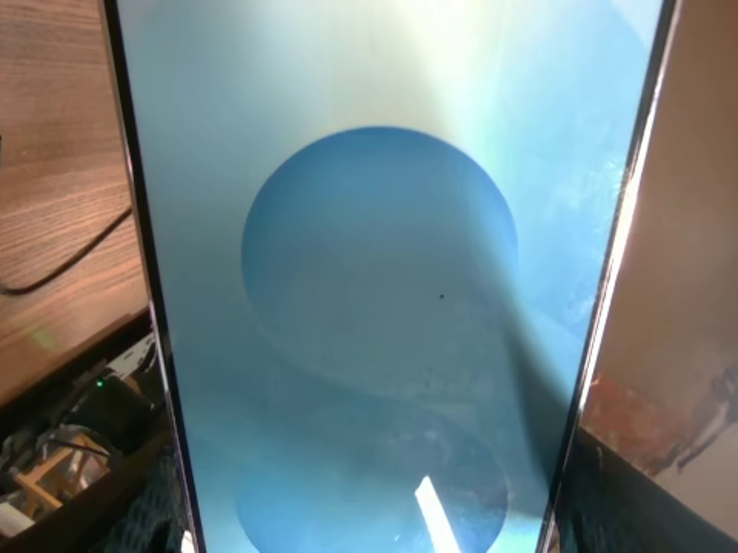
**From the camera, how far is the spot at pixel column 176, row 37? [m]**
0.065

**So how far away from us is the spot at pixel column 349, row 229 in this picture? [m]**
0.076

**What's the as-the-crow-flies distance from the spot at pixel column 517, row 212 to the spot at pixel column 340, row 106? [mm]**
30

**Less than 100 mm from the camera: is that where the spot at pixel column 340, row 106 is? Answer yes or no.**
yes

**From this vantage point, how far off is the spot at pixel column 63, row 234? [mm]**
355

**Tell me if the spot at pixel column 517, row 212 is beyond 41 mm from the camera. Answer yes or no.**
yes

